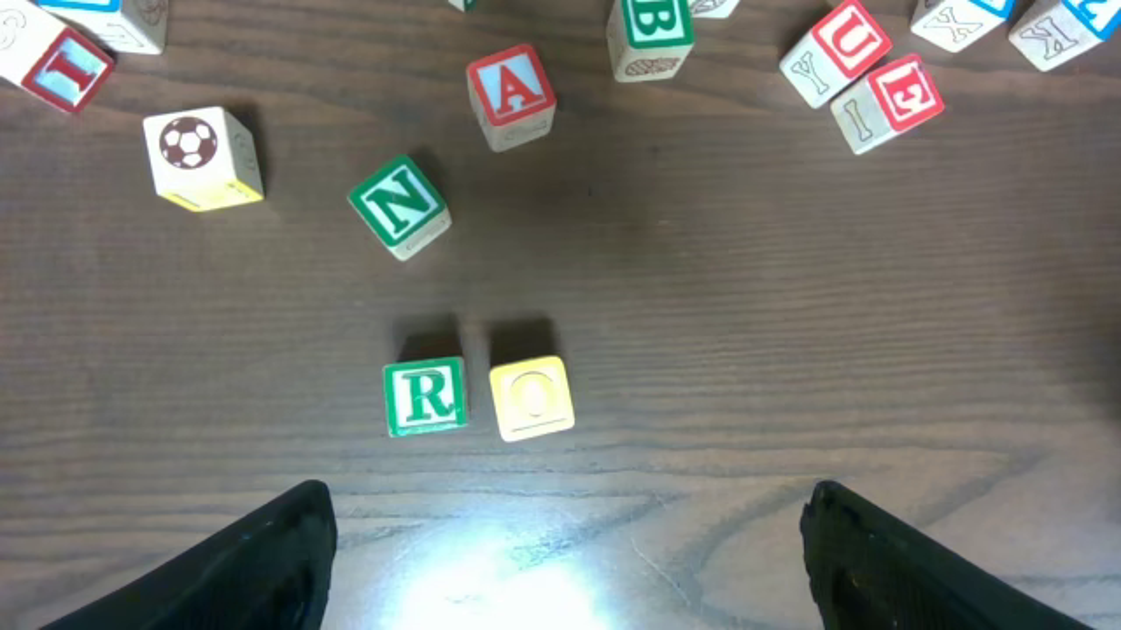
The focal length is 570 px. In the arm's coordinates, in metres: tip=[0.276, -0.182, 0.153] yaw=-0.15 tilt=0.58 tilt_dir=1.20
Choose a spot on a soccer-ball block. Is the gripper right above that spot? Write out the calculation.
Soccer-ball block: at (207, 158)
Going straight down, the gripper lands at: (513, 434)
Offset right in the picture ~ -0.121 m
Offset up in the picture ~ 0.106 m
Picture right, in the arm's axes = (cos(yaw), sin(yaw)) = (cos(-0.15), sin(-0.15)) = (0.989, -0.149)
Picture up, in the arm's axes = (-sin(yaw), cos(yaw)) = (0.149, 0.989)
Move = offset right * picture right + offset up * picture up = -0.121 * (0.989, -0.149) + 0.106 * (0.149, 0.989) = (-0.104, 0.123) m
Target = tip + move = (0.276, -0.182) + (-0.104, 0.123) = (0.172, -0.059) m
Length of the move = sqrt((-0.104)**2 + 0.123**2) = 0.161 m
Lined up (within 0.02 m)? 0.161 >= 0.02, so no
